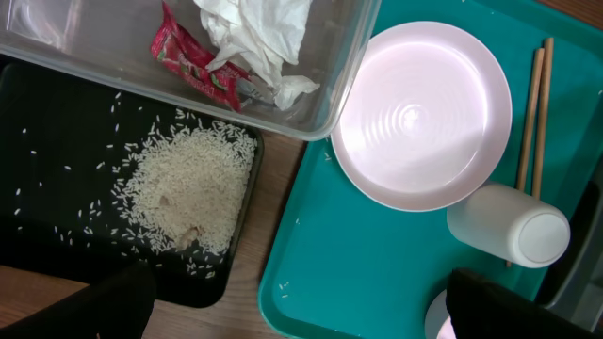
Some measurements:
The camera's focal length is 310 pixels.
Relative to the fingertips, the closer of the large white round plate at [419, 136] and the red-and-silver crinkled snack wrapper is the red-and-silver crinkled snack wrapper.
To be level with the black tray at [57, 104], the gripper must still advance two hundred nineteen millimetres.
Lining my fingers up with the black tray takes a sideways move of two hundred thirty-seven millimetres left.
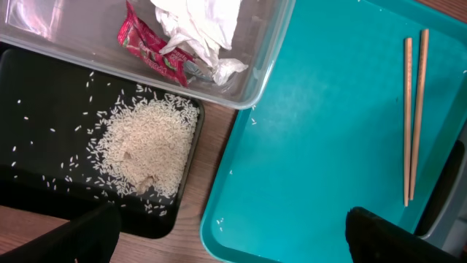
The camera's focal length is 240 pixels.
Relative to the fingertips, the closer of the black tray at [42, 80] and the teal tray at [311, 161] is the teal tray.
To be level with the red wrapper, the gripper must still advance one hundred ninety-nine millimetres.
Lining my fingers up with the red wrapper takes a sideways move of one hundred three millimetres left.
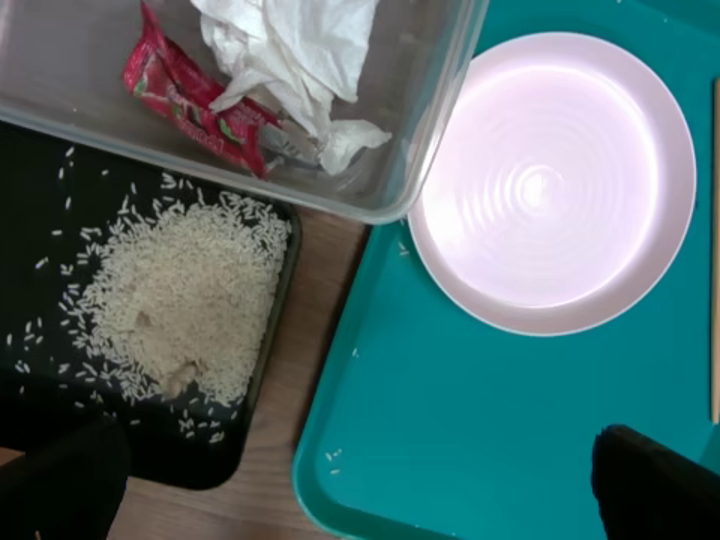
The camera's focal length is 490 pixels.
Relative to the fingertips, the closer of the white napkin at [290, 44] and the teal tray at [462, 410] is the white napkin.
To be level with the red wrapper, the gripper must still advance one hundred ninety-nine millimetres.
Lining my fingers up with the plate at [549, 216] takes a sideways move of one hundred twenty-three millimetres right.
